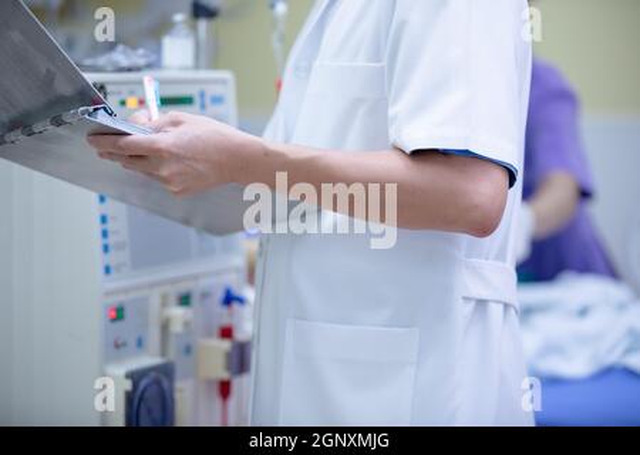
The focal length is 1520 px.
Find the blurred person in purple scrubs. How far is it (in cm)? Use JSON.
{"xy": [558, 186], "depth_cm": 361.0}
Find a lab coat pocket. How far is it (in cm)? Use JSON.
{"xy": [347, 374], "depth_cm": 194.6}
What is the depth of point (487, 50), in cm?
181.1
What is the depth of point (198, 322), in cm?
239.1
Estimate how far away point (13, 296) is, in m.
2.236
